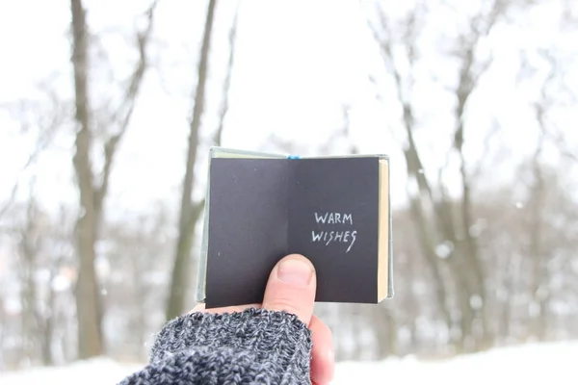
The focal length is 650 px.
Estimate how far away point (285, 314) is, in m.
0.273
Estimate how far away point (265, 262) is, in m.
0.286
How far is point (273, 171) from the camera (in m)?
0.286
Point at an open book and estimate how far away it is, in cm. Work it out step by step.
Position in the image: (295, 224)
Edge pixels: (204, 226), (389, 222)
Span in the image = sqrt((389 - 204)^2 + (226 - 222)^2) = 185 px
Physical span ≈ 8.3 cm
Depth = focal length * physical span / span in the image = 650 * 8.3 / 185 = 29.2 cm
